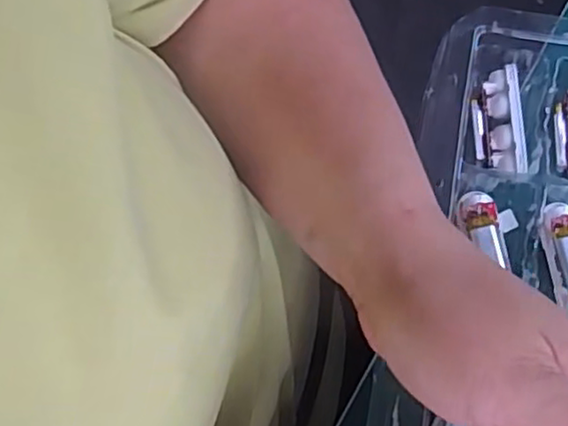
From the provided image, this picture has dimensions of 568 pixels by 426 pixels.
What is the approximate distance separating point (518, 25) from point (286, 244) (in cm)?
16.8

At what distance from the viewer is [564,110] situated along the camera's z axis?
339mm

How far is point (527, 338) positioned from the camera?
0.648ft

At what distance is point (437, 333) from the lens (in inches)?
7.97

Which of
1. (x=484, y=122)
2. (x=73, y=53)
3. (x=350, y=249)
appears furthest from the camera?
(x=484, y=122)

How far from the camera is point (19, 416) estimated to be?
211 millimetres

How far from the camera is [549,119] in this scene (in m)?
0.334

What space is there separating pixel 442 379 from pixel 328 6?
16.7 cm

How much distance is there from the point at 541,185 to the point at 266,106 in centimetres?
14.3

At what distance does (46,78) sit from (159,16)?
0.101m

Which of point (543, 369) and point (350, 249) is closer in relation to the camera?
point (543, 369)

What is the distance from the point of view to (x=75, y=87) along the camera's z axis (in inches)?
7.50

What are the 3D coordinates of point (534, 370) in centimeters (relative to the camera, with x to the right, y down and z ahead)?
(7.3, 4.7, 19.3)

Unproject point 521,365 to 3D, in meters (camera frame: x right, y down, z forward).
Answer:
(0.069, 0.045, 0.192)

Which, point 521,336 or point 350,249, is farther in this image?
point 350,249

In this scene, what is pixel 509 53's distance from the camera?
339 mm

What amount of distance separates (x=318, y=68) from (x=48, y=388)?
14.3 cm

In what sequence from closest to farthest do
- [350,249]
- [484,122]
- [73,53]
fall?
[73,53]
[350,249]
[484,122]

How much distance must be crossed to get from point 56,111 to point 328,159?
3.74 inches

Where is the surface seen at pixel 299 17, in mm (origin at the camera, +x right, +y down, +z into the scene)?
(7, -82, 283)

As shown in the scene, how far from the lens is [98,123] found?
19.6 cm

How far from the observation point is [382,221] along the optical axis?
227 millimetres

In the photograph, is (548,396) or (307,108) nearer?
(548,396)
